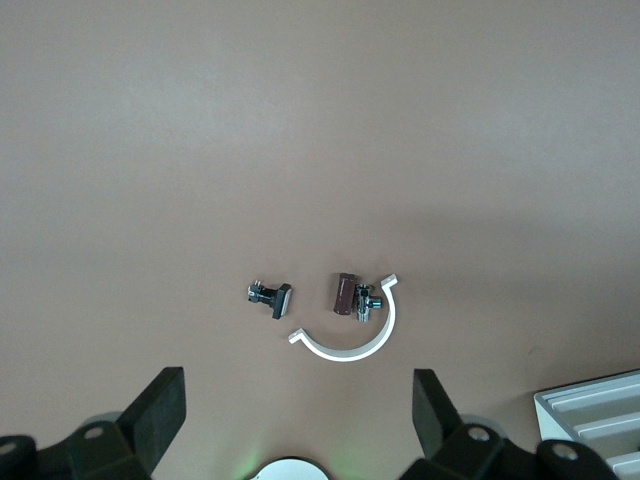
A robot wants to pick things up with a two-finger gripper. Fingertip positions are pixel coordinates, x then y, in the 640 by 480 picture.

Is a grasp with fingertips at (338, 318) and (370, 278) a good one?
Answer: Yes

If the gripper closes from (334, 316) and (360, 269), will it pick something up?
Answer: Yes

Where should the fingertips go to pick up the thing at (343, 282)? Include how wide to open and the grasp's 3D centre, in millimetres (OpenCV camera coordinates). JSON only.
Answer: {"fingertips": [[332, 282], [377, 312]], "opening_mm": 87, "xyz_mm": [51, 85, 620]}

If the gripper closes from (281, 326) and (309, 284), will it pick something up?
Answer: No

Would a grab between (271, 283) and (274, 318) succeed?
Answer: Yes

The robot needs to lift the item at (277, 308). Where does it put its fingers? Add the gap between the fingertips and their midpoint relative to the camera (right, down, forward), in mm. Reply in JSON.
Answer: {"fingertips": [[245, 300], [297, 295]], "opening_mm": 84, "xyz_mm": [-83, 86, 622]}

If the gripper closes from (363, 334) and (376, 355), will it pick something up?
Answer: Yes

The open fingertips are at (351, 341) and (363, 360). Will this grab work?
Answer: Yes

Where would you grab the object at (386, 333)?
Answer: [[364, 330], [372, 359]]

